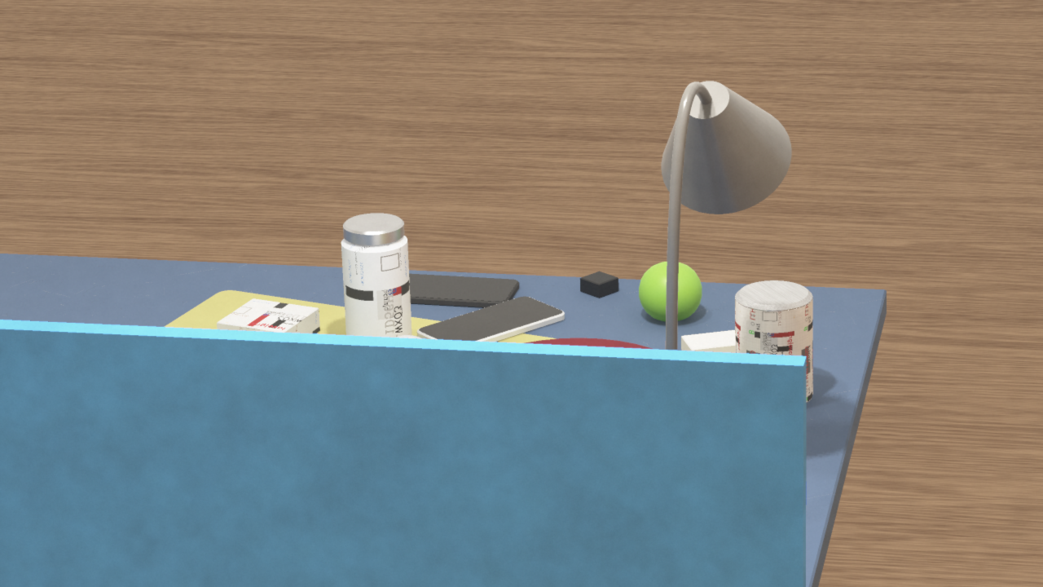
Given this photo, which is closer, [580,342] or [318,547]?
[318,547]

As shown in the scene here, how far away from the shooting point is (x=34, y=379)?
8.170ft

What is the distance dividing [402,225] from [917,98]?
371.4 cm

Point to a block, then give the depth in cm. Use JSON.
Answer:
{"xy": [599, 284], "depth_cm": 322.9}

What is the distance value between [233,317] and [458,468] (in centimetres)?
75.1

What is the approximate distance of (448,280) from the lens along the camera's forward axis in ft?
10.750

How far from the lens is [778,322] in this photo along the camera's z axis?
2.897m

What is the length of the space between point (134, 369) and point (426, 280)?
840 mm

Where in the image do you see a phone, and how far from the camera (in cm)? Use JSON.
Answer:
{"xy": [460, 290], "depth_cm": 324.7}

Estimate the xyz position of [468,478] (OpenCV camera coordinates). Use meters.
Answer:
(-0.042, 0.148, 2.444)

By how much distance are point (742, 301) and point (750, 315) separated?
0.055 ft

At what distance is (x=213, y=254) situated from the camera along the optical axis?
5817mm

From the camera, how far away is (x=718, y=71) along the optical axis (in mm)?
6846

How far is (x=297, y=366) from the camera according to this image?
243.9 centimetres

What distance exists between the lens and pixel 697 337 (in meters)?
3.065

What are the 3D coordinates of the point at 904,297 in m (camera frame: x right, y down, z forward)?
(0.687, 0.007, 5.492)

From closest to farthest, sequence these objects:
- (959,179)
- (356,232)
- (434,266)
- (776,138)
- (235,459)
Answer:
(235,459)
(776,138)
(356,232)
(434,266)
(959,179)

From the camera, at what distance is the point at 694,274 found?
3151mm

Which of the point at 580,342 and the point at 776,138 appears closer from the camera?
the point at 776,138
